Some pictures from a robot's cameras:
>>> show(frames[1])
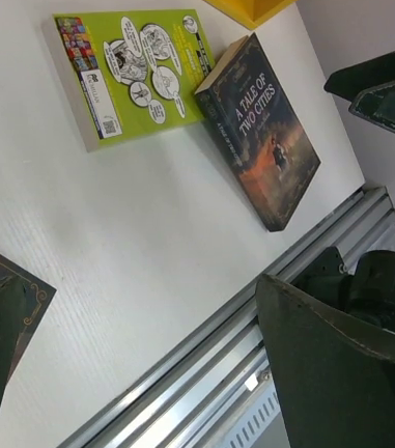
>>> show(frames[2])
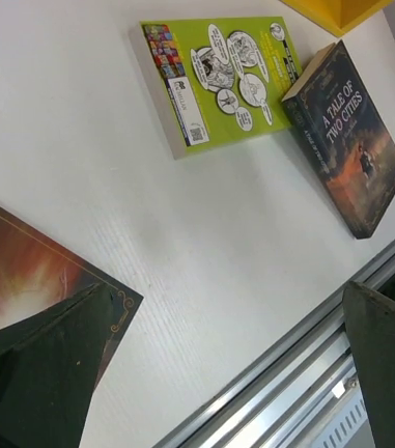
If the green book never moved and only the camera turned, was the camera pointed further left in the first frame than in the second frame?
no
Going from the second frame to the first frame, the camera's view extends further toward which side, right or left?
right
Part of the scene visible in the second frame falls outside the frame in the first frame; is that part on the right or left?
left
